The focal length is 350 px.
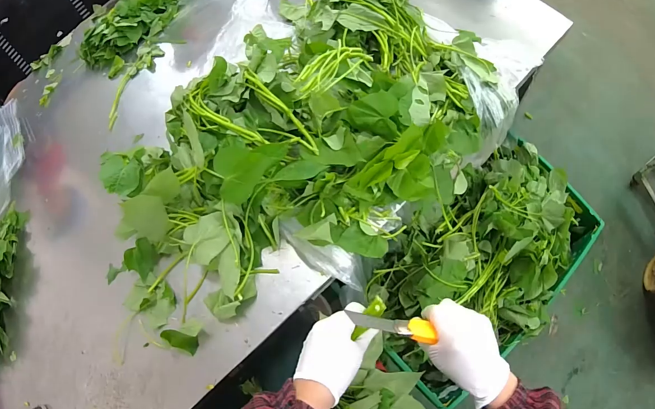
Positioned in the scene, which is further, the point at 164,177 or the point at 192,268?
the point at 192,268

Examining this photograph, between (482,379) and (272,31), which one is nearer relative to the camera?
(482,379)

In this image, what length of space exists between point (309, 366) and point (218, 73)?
418 millimetres

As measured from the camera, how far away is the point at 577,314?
1.12 meters

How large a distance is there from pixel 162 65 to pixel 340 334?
0.73 m

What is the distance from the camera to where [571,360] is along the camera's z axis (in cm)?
104.6

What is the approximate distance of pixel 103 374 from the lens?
448 millimetres

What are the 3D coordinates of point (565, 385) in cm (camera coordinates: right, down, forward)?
(98.9, 74.7, 103.3)

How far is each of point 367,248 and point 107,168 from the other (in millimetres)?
430

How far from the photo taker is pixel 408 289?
654mm

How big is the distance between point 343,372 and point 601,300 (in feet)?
4.70

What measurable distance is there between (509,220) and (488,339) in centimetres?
29.3

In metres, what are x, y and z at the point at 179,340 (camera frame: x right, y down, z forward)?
(-0.219, 0.195, 0.441)

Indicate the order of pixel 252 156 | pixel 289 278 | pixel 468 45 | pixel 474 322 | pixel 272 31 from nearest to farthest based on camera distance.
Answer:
1. pixel 474 322
2. pixel 252 156
3. pixel 289 278
4. pixel 468 45
5. pixel 272 31

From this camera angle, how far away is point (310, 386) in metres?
0.31

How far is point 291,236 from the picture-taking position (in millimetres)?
481

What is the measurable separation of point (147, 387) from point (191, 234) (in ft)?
0.86

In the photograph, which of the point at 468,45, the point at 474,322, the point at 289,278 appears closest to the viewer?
the point at 474,322

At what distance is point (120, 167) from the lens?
472mm

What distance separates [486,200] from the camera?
635mm

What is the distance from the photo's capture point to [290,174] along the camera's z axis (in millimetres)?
452

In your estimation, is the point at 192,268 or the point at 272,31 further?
the point at 272,31

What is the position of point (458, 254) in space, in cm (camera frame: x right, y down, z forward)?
(25.3, 9.5, 62.8)
